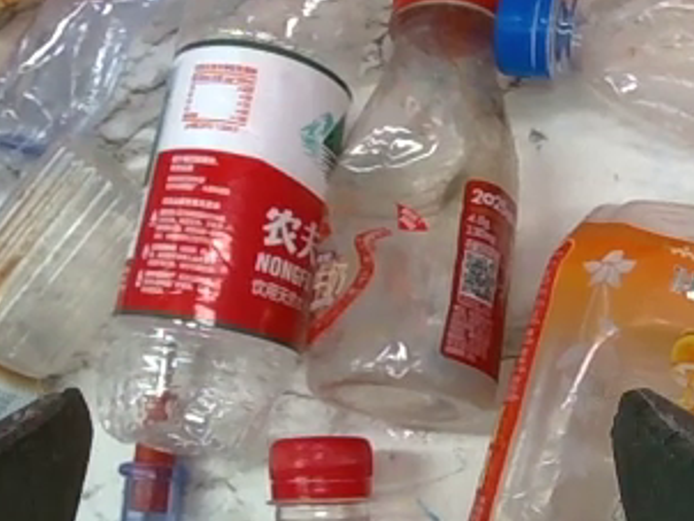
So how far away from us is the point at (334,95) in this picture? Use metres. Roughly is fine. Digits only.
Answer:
0.30
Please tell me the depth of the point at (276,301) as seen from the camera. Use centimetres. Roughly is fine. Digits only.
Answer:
28
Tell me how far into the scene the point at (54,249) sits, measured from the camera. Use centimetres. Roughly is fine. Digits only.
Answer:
31
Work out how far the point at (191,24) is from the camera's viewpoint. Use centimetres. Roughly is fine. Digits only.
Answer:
35
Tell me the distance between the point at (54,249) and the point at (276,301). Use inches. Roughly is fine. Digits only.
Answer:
3
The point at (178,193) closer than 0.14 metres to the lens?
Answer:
no
